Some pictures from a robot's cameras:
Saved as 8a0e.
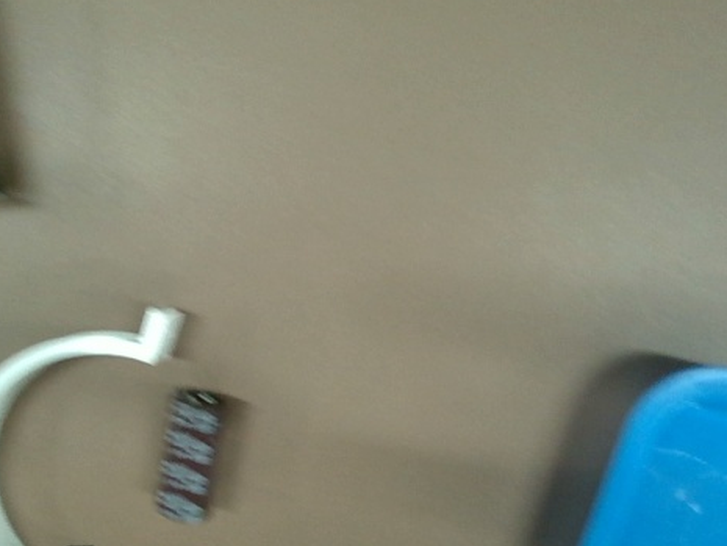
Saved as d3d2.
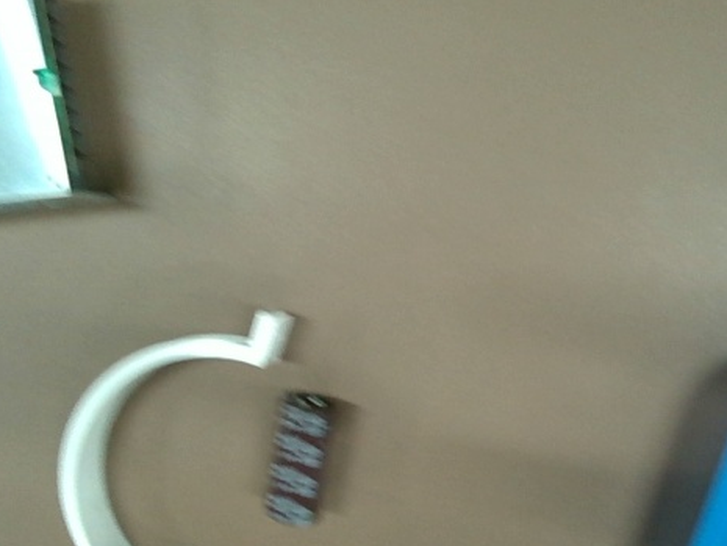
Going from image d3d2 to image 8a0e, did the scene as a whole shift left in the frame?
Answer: yes
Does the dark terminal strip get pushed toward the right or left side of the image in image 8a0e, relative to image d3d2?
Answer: left
